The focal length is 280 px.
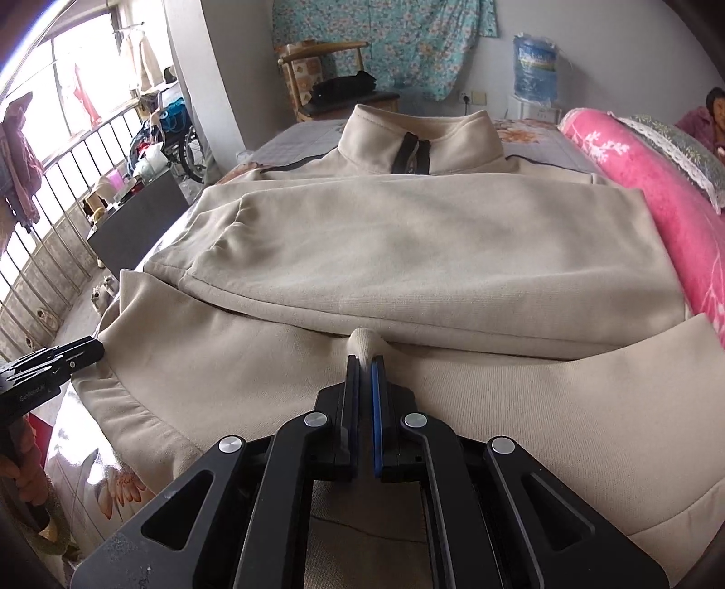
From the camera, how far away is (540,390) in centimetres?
10.2

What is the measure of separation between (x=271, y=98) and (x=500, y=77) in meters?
1.368

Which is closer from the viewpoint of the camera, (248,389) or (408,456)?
(408,456)

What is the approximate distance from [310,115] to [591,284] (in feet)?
3.647

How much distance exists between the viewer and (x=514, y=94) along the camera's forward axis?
1095mm

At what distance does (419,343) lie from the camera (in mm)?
130

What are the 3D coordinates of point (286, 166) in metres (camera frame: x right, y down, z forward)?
(-0.112, -0.174, 0.327)

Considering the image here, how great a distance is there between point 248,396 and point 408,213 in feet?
0.520

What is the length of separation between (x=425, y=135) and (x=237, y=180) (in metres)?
0.238

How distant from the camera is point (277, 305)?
149 mm

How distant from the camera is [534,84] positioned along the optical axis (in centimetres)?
92.4

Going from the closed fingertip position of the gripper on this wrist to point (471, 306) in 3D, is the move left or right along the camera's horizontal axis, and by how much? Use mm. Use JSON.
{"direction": "right", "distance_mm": 45}

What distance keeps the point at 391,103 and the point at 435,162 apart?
37.90 inches

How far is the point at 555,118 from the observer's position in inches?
39.54

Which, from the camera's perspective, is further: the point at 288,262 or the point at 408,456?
the point at 288,262

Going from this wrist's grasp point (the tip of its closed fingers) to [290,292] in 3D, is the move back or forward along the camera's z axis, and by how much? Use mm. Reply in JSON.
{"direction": "forward", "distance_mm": 23}

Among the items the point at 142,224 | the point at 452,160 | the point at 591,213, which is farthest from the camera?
the point at 142,224

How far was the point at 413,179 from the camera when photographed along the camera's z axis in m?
0.219

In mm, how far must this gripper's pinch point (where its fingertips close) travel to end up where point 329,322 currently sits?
34

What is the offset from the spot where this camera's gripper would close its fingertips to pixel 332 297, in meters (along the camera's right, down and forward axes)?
(-0.021, -0.036, 0.014)

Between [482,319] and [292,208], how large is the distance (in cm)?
18.4

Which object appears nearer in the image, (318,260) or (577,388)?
(577,388)

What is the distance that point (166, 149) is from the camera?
1.236m

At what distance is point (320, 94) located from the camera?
36.82 inches

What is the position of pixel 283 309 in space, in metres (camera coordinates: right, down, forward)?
(-0.048, 0.006, 0.147)

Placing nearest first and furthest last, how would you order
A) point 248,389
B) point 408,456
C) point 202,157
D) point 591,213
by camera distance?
point 408,456 → point 248,389 → point 591,213 → point 202,157

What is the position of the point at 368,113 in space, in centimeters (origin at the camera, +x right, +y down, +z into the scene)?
(-0.2, -19.3, 24.5)
